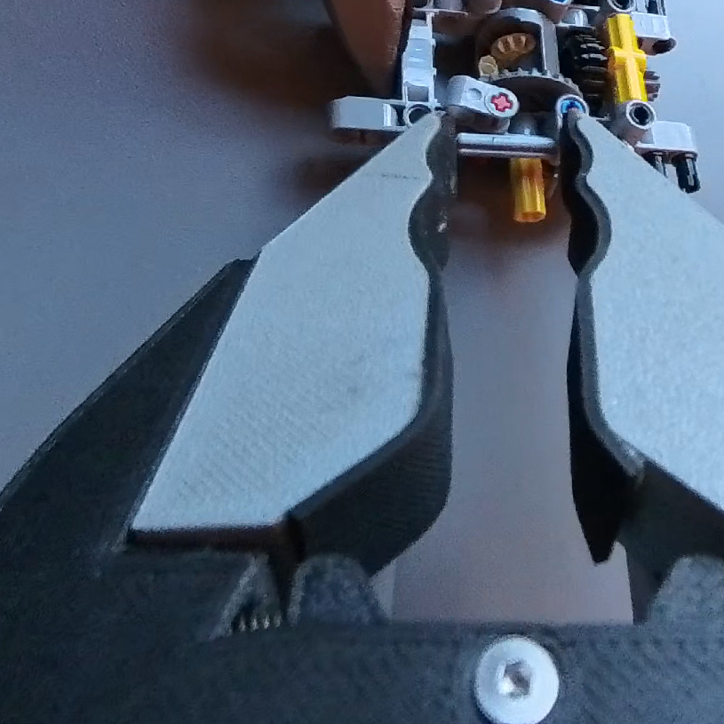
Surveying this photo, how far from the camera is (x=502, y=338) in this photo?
161 mm

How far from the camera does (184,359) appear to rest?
0.288ft

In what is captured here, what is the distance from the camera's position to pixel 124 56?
0.16 meters

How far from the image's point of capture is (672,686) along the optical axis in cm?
5.3

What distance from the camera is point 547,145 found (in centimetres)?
14.0

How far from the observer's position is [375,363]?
0.274ft

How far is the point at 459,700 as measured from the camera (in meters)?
0.06

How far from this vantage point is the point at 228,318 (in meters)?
0.09
